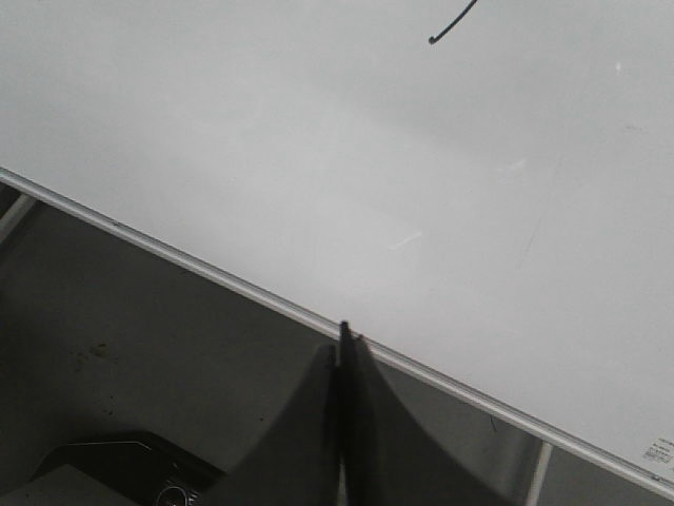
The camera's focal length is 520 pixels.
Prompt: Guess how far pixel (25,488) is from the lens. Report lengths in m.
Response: 0.724 m

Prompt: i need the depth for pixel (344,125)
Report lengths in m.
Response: 0.374 m

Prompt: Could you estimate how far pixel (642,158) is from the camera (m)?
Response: 0.313 m

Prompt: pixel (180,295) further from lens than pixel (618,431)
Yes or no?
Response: yes

